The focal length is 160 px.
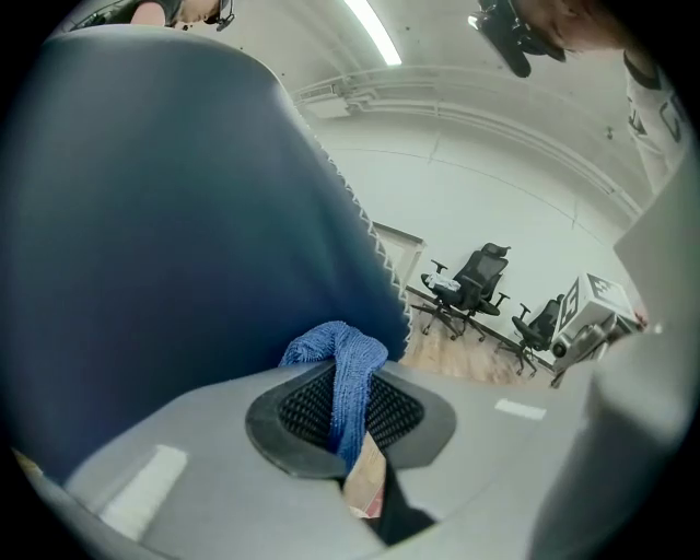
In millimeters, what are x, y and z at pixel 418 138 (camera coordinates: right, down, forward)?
(1264, -2384, 2220)

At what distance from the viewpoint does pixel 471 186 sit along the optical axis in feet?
6.42

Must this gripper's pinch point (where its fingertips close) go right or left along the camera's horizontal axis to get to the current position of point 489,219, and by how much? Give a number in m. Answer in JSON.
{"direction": "right", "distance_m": 2.111}

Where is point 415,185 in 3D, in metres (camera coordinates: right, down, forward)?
(1.150, -1.495, 2.399)

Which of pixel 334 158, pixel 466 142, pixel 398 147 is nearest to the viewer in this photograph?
pixel 466 142

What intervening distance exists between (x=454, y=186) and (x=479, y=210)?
0.53 meters

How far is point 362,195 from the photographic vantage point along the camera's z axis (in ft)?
9.46

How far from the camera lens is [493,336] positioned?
6.243ft

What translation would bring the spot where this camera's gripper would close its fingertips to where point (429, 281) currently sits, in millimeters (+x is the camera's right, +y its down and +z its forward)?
(830, 4, 1429)

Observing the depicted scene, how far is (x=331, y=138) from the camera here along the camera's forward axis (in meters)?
3.05

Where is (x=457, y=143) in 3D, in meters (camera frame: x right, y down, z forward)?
(1.816, -2.138, 1.922)

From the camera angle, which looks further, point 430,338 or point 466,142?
point 466,142

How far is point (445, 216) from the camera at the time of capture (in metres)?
2.23

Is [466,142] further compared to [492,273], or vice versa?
[466,142]

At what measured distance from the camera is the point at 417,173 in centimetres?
234.7

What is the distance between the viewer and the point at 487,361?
1.29 metres

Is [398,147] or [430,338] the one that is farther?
[398,147]

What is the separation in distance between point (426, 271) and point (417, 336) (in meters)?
1.38

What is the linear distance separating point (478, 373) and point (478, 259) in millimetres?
1297

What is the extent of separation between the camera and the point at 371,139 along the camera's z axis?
8.641 ft

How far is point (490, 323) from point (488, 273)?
97.9cm

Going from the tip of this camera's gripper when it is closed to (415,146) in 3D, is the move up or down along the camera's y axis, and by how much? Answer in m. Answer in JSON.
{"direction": "up", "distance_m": 2.293}

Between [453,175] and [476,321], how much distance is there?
2268mm

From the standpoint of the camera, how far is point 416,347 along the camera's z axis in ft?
4.16

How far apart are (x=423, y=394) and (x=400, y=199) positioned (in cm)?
296.7

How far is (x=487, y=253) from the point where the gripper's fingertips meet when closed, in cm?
233.2

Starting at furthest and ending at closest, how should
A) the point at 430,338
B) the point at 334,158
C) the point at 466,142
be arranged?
the point at 334,158 > the point at 466,142 > the point at 430,338
